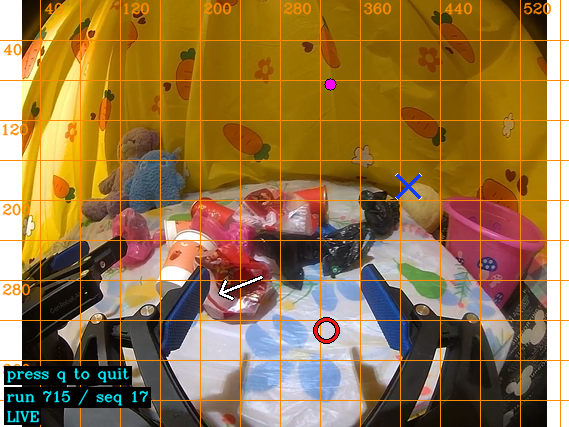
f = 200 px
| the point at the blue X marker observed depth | 53.4 centimeters |
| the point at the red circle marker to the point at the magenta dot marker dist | 48.9 centimeters |
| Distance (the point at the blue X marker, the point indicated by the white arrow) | 59.3 centimeters |
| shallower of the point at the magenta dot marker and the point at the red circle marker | The point at the red circle marker |
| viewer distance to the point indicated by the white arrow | 18.0 centimeters |
